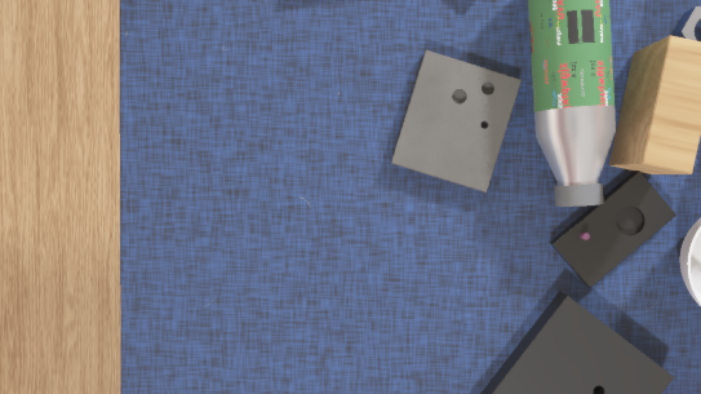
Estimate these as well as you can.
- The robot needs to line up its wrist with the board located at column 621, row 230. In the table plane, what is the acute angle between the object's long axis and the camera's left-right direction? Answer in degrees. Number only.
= 41
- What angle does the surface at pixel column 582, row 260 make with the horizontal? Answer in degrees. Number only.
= 0
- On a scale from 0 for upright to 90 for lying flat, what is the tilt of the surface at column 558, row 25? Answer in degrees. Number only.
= 58
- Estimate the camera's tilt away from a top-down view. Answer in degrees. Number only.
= 3
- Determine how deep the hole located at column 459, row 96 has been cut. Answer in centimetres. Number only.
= 0.4
